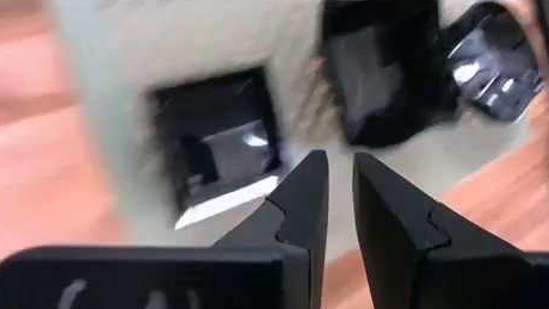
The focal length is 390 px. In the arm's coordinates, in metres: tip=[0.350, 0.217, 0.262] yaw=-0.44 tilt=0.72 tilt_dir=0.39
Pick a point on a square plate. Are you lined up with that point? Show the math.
Square plate: pixel (216, 142)
Where the gripper would land, going straight down: (230, 170)
Gap right in the picture ≈ -0.008 m
Gap up in the picture ≈ 0.014 m
Picture right, in the arm's axes = (cos(yaw), sin(yaw)) = (cos(-0.44), sin(-0.44)) = (0.905, -0.426)
Picture up, in the arm's axes = (-sin(yaw), cos(yaw)) = (0.426, 0.905)
Move = gap right · picture right + gap up · picture up = -0.008 · (0.905, -0.426) + 0.014 · (0.426, 0.905) = (-0.001, 0.016) m
New position = tip + move = (0.350, 0.217) + (-0.001, 0.016) = (0.349, 0.233) m
Distance to move = √((-0.001)² + 0.016²) = 0.016 m
Lined up (within 0.02 m)? 0.016 < 0.02, so yes
